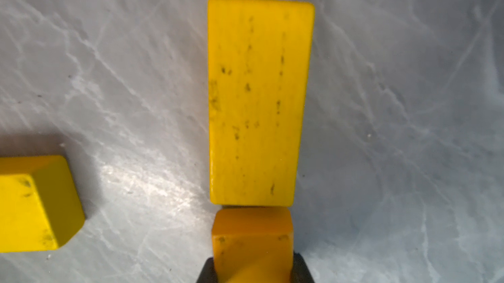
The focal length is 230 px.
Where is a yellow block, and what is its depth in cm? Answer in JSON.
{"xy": [11, 207], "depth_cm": 7.6}
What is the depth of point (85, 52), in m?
0.075
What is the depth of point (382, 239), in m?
0.102
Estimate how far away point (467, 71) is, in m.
0.080
